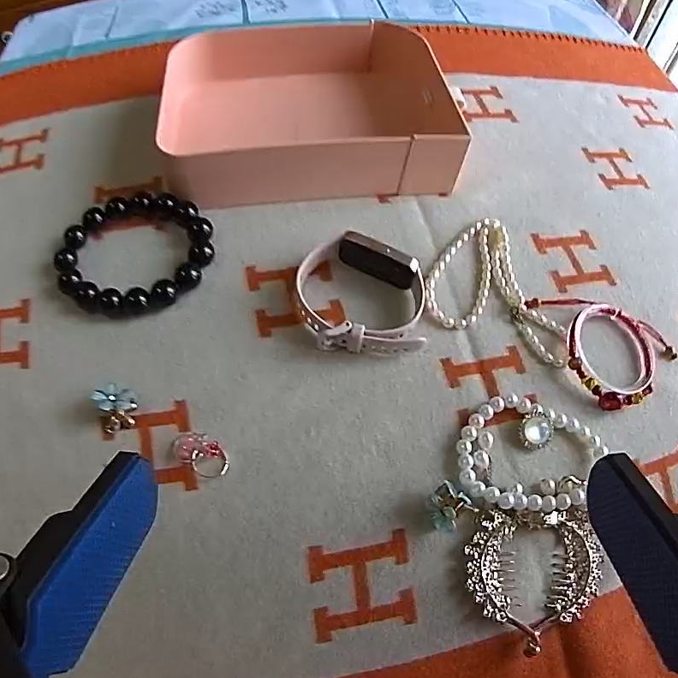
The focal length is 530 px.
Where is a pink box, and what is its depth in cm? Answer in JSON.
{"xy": [285, 111], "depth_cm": 34.6}
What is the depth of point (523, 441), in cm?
25.0
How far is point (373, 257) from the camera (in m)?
0.273
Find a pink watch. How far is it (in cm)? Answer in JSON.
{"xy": [357, 251], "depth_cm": 27.4}
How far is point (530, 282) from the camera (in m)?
0.300
